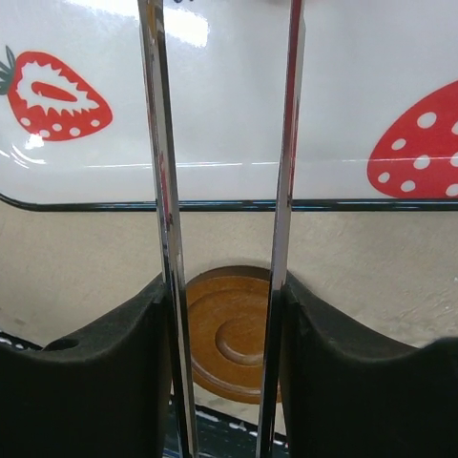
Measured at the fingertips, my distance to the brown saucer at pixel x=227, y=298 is 8.7 cm.
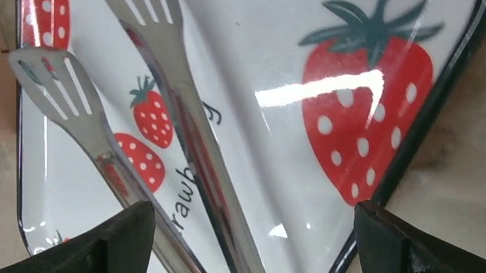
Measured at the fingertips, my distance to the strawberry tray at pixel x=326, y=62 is 7.0 cm.
